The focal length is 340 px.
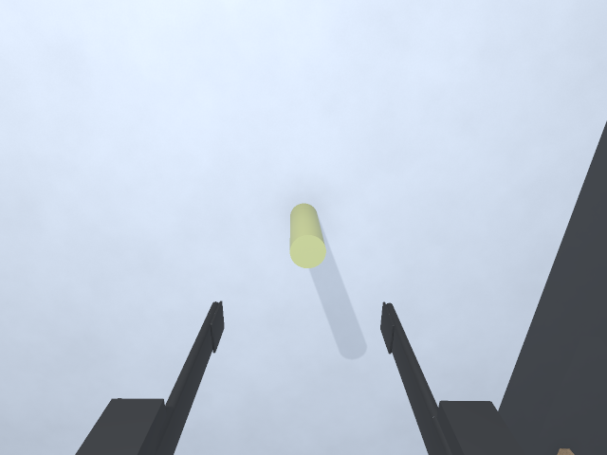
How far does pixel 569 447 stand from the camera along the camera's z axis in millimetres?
1714

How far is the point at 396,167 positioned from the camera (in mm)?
262

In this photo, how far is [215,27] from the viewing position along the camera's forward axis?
0.23 meters

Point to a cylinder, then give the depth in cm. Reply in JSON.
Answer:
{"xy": [306, 237], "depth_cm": 20.1}

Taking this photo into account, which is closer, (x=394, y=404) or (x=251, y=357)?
(x=251, y=357)

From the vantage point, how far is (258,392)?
330mm

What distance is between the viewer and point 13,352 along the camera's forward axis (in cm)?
30.5

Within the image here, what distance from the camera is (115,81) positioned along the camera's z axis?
235 mm

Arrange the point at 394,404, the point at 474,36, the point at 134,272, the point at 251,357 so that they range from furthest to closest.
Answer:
1. the point at 394,404
2. the point at 251,357
3. the point at 134,272
4. the point at 474,36

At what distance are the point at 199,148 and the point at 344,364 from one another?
0.767 ft

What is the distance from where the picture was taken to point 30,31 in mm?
224

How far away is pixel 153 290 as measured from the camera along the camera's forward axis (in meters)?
0.29

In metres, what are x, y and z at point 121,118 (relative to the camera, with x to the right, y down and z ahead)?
(-0.131, -0.079, 0.243)

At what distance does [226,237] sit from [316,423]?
218mm

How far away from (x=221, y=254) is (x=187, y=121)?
0.350 feet

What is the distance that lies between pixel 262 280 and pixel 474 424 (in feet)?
0.73

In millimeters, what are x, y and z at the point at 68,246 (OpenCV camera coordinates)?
(-190, 16, 274)

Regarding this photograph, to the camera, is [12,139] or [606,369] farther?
[606,369]
